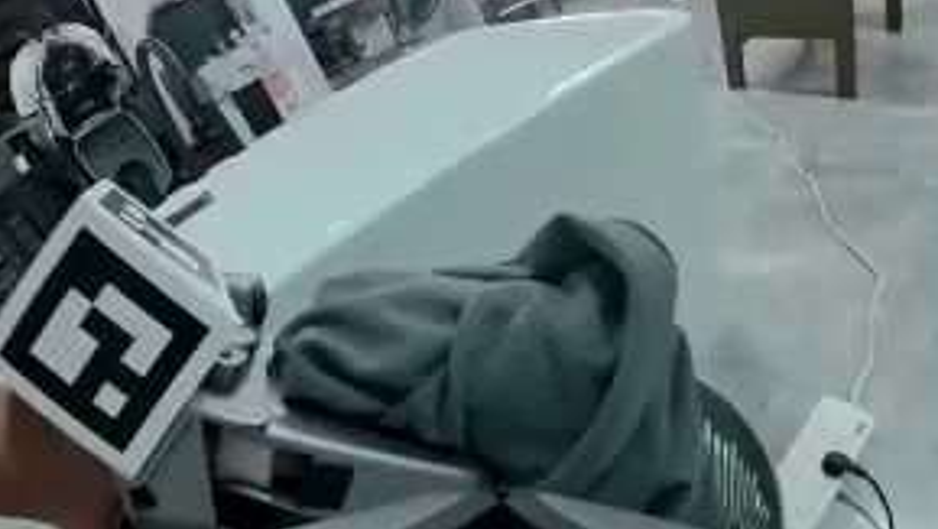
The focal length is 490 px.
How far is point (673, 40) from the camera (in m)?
0.57
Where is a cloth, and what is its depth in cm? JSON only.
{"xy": [550, 368], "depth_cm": 18.2}
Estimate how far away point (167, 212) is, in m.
0.85
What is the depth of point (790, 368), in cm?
74.9
